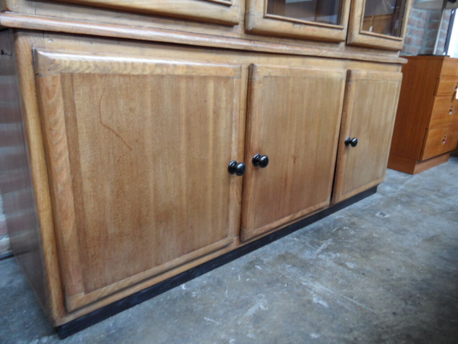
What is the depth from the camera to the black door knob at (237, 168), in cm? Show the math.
Opposite edges: (227, 168), (245, 168)
Actual span parallel to the image plane ≈ 5.6 cm
Apparent span = 245 - 227 = 18 px
Focal length ≈ 320 px
Distance from the camera = focal length × actual span / apparent span = 320 × 5.6 / 18 = 99.6 cm
